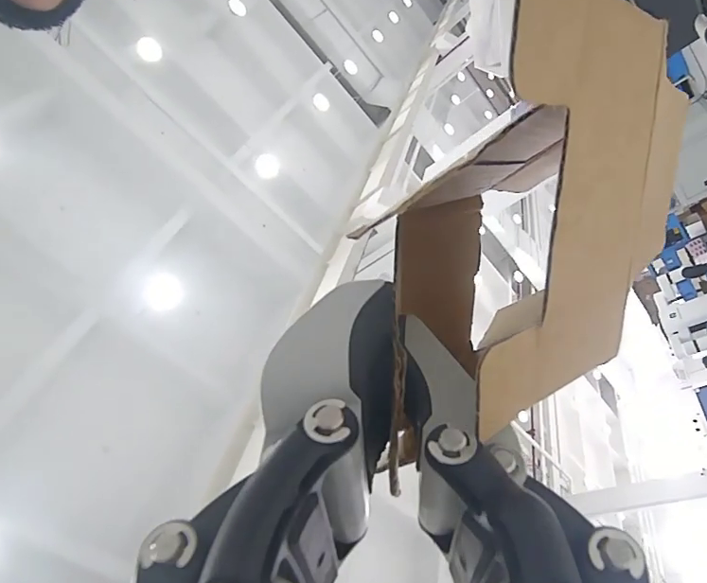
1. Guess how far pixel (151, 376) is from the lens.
5.7 metres
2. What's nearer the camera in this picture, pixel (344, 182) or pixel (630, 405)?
pixel (630, 405)
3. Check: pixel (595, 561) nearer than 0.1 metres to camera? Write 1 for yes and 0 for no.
1
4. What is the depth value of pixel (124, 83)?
6.2 metres
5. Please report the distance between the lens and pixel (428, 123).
8.6 metres
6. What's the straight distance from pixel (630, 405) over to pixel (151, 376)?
7.3 metres
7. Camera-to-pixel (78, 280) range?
5.5 metres
